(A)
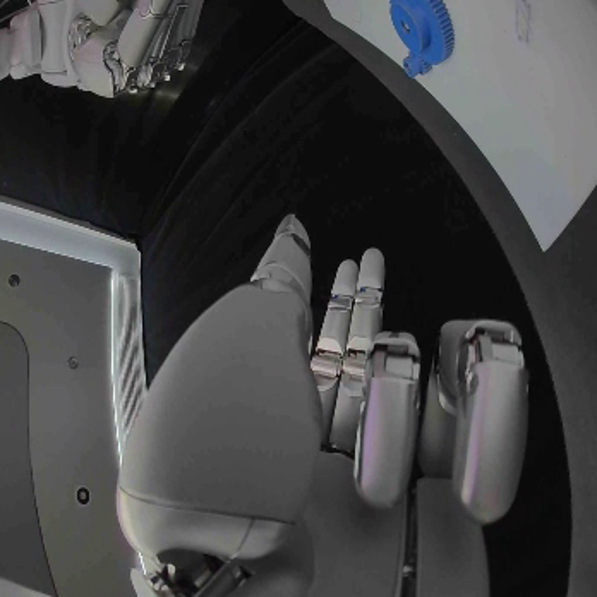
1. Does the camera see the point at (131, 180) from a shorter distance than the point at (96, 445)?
No.
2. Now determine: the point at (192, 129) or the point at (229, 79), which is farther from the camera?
The point at (192, 129).
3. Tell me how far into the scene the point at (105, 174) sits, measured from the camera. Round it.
46 inches.
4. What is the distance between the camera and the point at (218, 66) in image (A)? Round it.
38 inches.
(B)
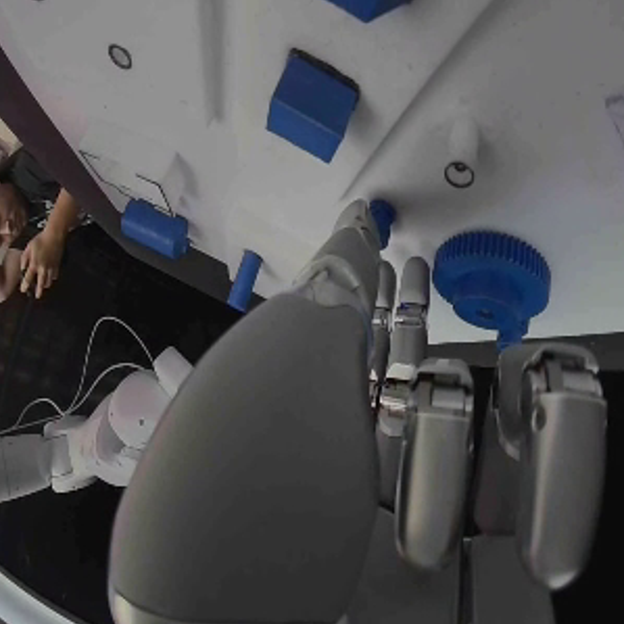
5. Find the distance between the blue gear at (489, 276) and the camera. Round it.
4 inches.
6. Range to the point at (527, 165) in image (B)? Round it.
3 inches.
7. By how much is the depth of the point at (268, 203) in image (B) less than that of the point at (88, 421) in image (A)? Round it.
29 inches.
